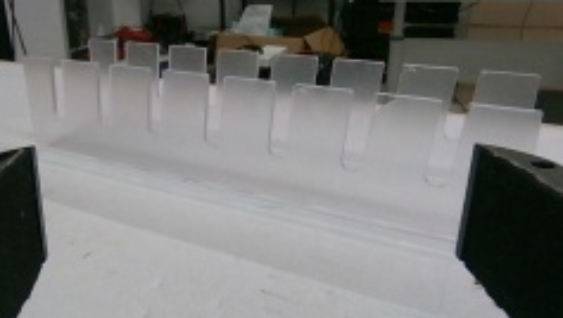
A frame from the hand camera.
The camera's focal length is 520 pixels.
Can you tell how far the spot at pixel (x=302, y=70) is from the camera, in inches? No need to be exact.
12
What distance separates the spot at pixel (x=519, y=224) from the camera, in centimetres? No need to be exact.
9
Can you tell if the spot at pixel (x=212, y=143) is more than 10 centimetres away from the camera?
yes
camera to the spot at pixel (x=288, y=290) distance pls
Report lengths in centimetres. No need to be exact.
22
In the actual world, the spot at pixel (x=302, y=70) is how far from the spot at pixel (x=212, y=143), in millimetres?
72
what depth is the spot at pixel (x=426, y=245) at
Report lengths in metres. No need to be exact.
0.25
